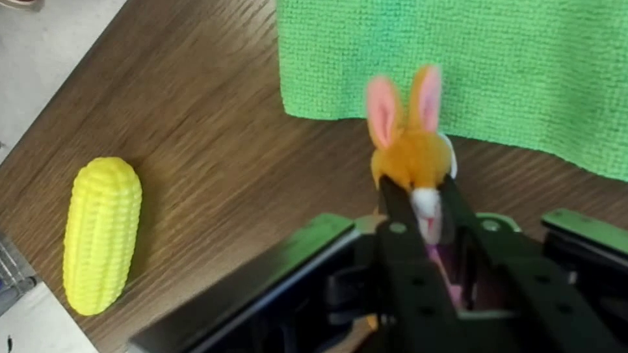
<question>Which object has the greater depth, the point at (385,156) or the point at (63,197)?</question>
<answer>The point at (63,197)</answer>
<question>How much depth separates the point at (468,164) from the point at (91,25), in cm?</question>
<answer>92.6 cm</answer>
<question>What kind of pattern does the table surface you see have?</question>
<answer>Dark wood grain</answer>
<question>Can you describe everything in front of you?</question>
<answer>I'm looking down at a brown wood-grain tabletop, with a black gripper holding a small orange and white plush rabbit with pink inner ears. A yellow toy corn cob lies to the left, and a green cloth is spread out at the upper right. Part of a pale floor shows at the upper left corner, and a clear object is partly visible at the left edge.</answer>
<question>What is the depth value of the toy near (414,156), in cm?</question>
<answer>16.3 cm</answer>
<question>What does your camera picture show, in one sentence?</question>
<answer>A gripper is holding a small plush rabbit over a wooden table that also has a yellow toy corn cob and a green cloth on it.</answer>
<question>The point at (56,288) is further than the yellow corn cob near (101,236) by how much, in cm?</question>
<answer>6.1 cm</answer>
